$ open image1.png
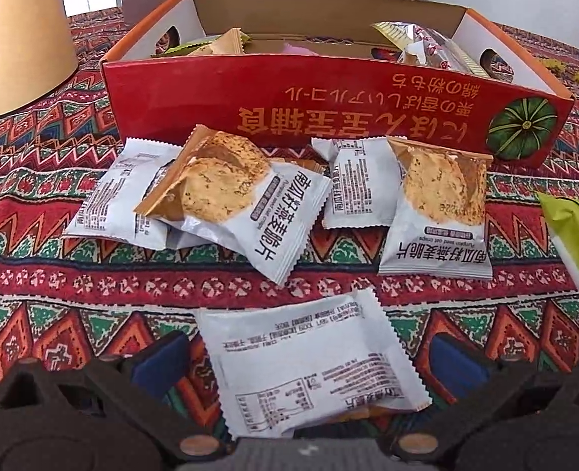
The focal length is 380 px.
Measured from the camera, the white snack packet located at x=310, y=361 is fourteen centimetres away.
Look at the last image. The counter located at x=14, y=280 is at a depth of seventeen centimetres.
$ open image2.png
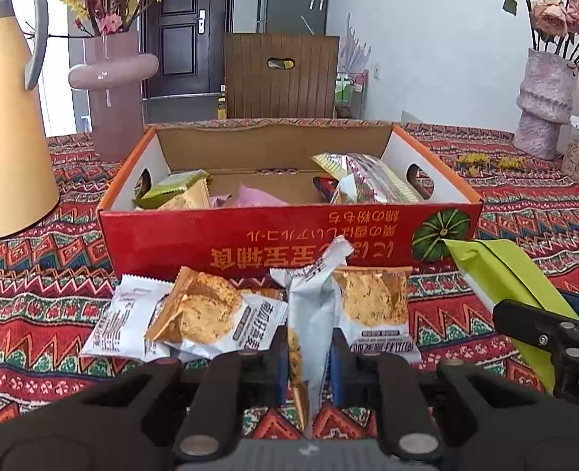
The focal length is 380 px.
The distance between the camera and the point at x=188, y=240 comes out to twenty-eight centimetres.
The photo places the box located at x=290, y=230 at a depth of twenty-nine centimetres.
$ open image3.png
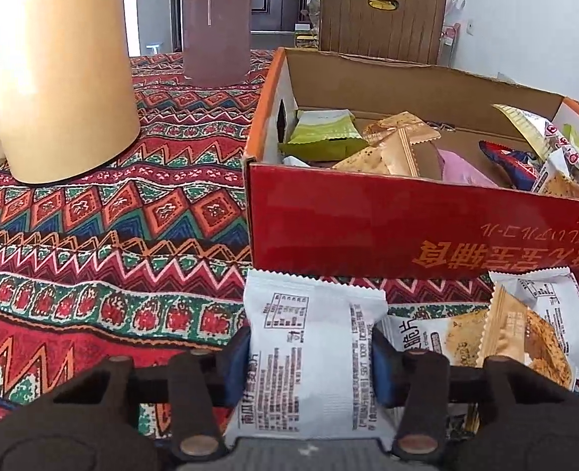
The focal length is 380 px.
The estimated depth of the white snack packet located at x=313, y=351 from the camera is twelve centimetres.
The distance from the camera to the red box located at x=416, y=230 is seventeen centimetres.
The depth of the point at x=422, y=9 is ninety-five centimetres.
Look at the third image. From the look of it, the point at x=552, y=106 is thirty-three centimetres from the camera.
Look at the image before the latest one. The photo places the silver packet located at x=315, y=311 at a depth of fourteen centimetres.
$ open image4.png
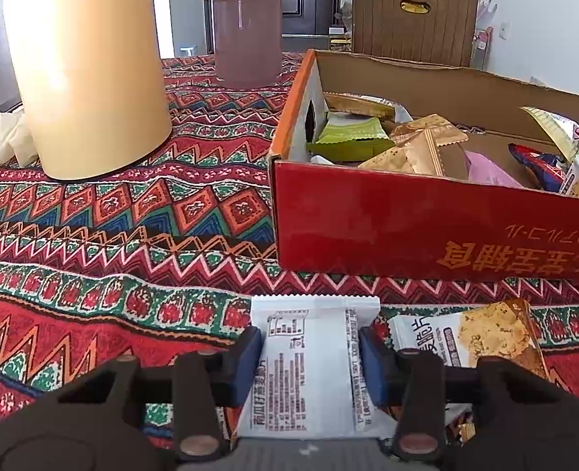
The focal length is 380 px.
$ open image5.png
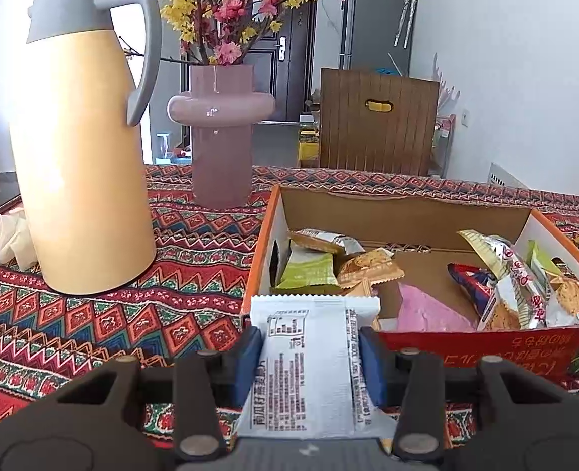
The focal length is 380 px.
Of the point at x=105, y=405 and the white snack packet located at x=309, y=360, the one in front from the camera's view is the point at x=105, y=405.
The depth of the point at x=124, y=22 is two hundred twenty-two centimetres.
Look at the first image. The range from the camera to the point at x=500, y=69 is thirty centimetres.
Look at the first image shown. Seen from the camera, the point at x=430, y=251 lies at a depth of seventeen centimetres.
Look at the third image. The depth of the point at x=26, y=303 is eighteen centimetres.
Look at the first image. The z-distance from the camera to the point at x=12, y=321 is fifteen centimetres.
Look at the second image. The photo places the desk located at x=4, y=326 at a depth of twenty-four centimetres.
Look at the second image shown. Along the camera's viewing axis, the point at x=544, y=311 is fourteen centimetres out.
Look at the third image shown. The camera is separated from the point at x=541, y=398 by seven centimetres.
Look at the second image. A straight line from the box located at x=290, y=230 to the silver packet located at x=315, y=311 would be fifteen centimetres long.
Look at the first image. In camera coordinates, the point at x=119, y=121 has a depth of twenty-three centimetres.
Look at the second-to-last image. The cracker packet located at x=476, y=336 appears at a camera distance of fourteen centimetres.
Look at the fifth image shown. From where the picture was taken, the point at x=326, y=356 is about twelve centimetres away.
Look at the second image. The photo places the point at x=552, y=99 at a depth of sixty centimetres.
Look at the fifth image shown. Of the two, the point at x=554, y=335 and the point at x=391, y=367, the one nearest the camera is the point at x=391, y=367.
